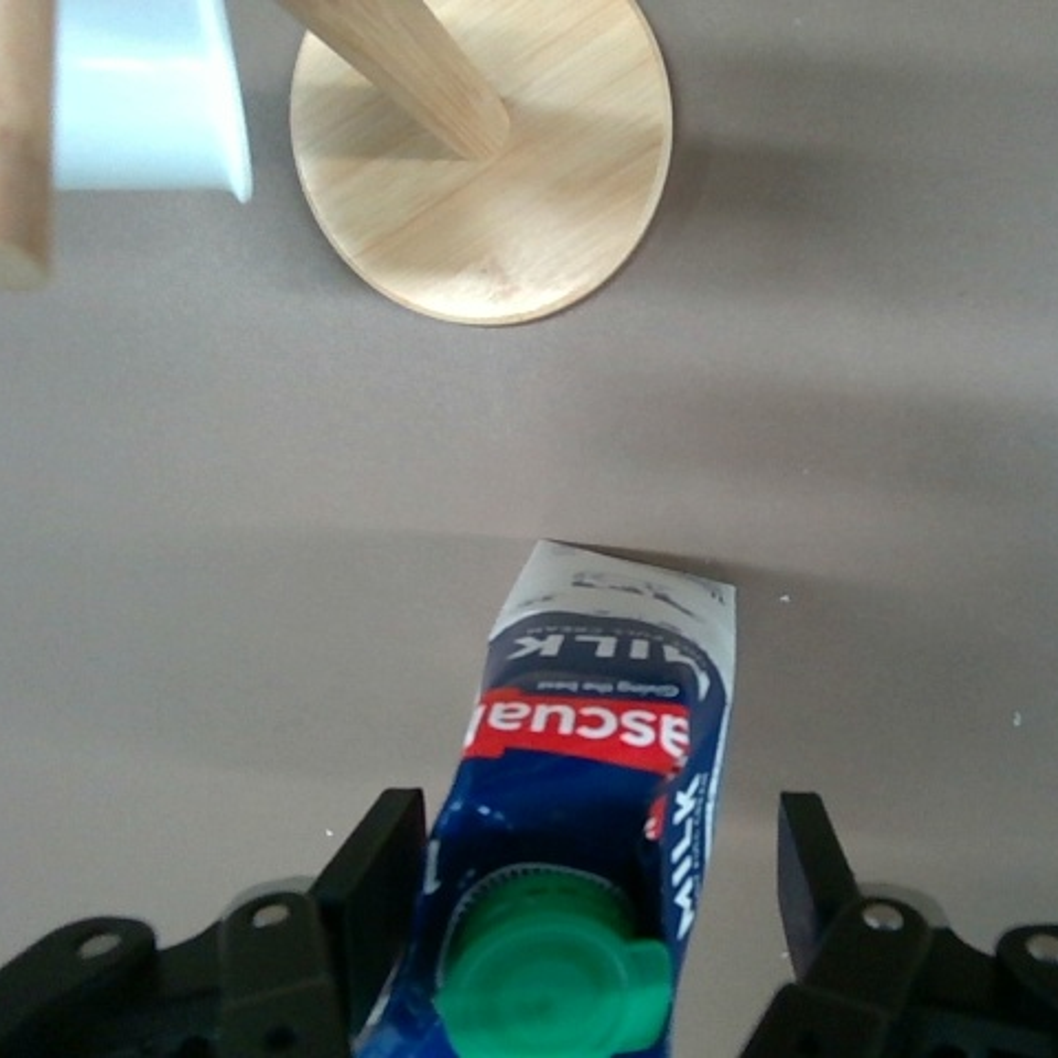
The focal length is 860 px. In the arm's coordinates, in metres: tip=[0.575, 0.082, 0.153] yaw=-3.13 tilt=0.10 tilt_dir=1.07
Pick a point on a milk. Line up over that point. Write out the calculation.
Milk: at (591, 750)
Going straight down, the gripper lands at: (599, 861)
Gap right in the picture ≈ 0.001 m
Gap up in the picture ≈ 0.028 m
Picture right, in the arm's axes = (cos(yaw), sin(yaw)) = (cos(-3.13), sin(-3.13)) = (-1.000, -0.012)
Picture up, in the arm's axes = (-sin(yaw), cos(yaw)) = (0.012, -1.000)
Move = gap right × picture right + gap up × picture up = 0.001 × (-1.000, -0.012) + 0.028 × (0.012, -1.000) = (-0.001, -0.028) m
Target = tip + move = (0.575, 0.082) + (-0.001, -0.028) = (0.574, 0.054) m
Length of the move = √((-0.001)² + (-0.028)²) = 0.028 m
Lined up already (within 0.02 m)? 0.028 ≥ 0.02, so no
